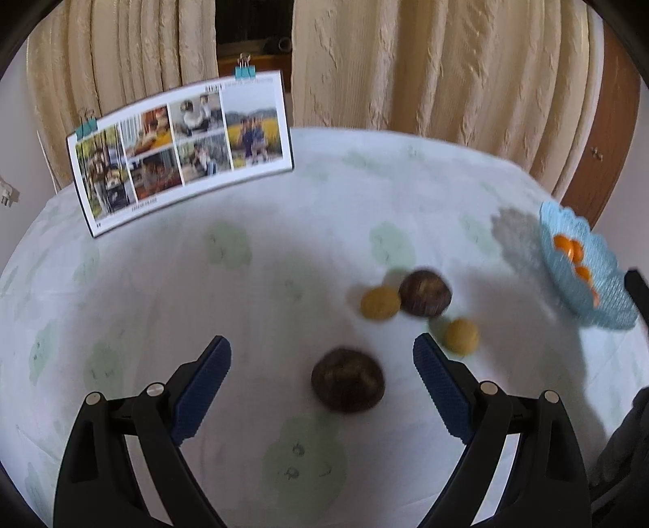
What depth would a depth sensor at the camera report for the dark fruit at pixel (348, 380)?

roughly 0.121 m

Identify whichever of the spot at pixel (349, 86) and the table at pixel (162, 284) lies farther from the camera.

the spot at pixel (349, 86)

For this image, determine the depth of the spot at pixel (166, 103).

roughly 0.200 m

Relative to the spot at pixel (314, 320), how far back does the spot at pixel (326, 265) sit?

roughly 0.035 m

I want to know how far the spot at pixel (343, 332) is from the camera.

roughly 0.167 m

